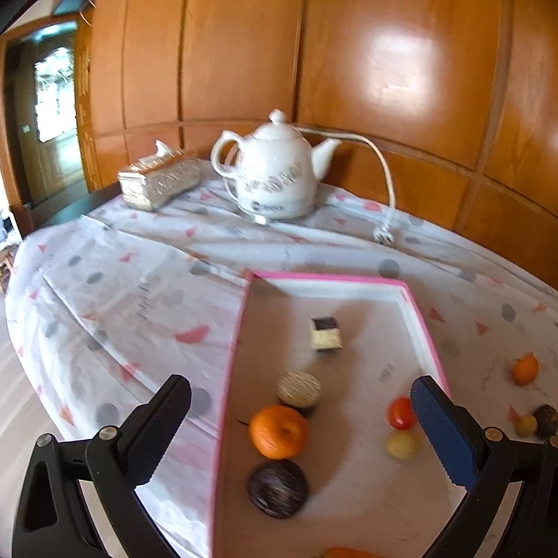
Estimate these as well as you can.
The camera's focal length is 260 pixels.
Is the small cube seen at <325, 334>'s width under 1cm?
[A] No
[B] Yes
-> A
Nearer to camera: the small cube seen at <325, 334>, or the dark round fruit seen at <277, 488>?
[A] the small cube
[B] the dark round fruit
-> B
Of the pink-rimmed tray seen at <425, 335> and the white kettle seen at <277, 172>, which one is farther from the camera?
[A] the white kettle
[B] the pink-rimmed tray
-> A
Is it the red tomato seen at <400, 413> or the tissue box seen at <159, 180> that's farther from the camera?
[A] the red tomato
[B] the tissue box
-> B
